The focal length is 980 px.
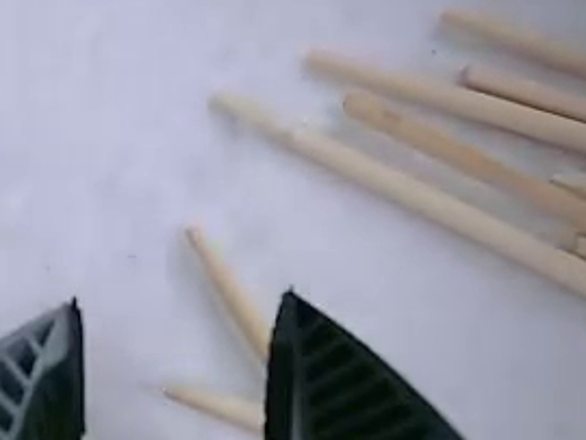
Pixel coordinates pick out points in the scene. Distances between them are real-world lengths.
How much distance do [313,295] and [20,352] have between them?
0.07 meters

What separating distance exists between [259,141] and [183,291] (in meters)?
0.03

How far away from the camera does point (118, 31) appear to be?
0.21 metres

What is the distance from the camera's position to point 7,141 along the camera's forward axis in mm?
200

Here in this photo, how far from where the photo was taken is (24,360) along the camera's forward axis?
124mm

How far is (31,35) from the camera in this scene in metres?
0.21

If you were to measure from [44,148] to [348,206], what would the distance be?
63 mm

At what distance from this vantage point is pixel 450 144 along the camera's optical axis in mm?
193

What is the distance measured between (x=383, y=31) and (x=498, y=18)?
2.2cm

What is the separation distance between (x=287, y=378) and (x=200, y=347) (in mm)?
58

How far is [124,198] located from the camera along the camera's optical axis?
194 mm

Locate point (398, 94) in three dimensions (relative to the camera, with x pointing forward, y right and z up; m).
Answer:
(0.200, 0.021, 0.025)

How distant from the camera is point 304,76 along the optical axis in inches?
7.97

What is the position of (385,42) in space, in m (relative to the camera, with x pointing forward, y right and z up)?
(0.205, 0.019, 0.036)

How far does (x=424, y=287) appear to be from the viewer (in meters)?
0.19

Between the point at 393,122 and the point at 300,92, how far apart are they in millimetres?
20

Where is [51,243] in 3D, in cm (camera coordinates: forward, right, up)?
(19.1, -4.7, -0.5)

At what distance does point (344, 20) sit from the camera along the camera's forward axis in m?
0.21
